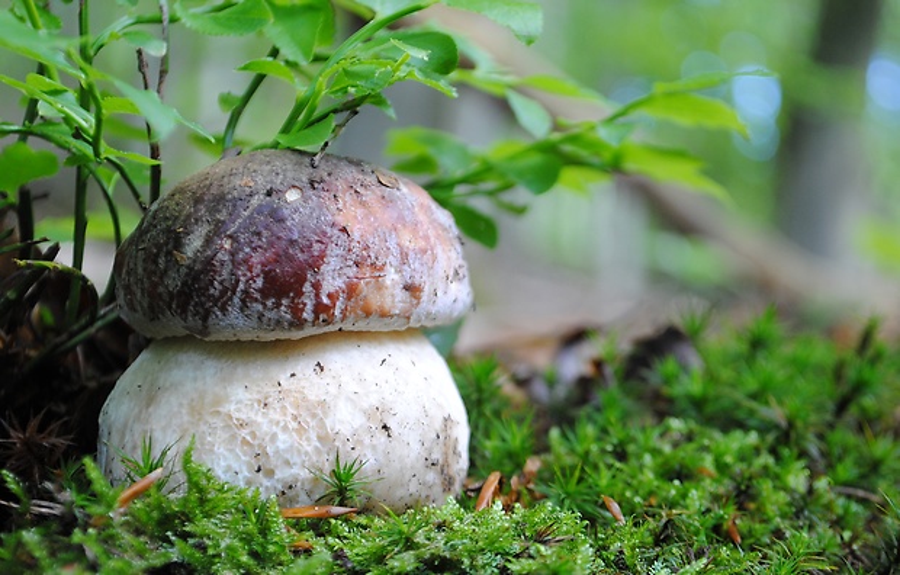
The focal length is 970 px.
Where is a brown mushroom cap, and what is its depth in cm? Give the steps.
Pixel: (292, 251)
Edge pixels: (118, 260), (460, 246)
Span in pixels = √((460 − 118)² + (260 − 246)²) = 342 px
True span ≈ 7.0 cm
Distance from the camera = focal length × true span ÷ span in pixels = 970 × 7.0 ÷ 342 = 19.9 cm
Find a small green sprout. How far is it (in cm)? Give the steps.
Pixel: (344, 482)
Edge pixels: (331, 504), (357, 458)
Span in pixels = √((357 − 331)² + (504 − 458)²) = 53 px
True span ≈ 1.1 cm
Distance from the camera = focal length × true span ÷ span in pixels = 970 × 1.1 ÷ 53 = 20.1 cm
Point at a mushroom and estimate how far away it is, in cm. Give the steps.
Pixel: (295, 330)
Edge pixels: (127, 240), (466, 423)
Span in pixels = √((466 − 127)² + (423 − 240)²) = 385 px
True span ≈ 8.0 cm
Distance from the camera = focal length × true span ÷ span in pixels = 970 × 8.0 ÷ 385 = 20.2 cm
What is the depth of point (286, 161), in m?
0.207
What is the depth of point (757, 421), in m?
0.289
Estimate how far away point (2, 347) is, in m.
0.220
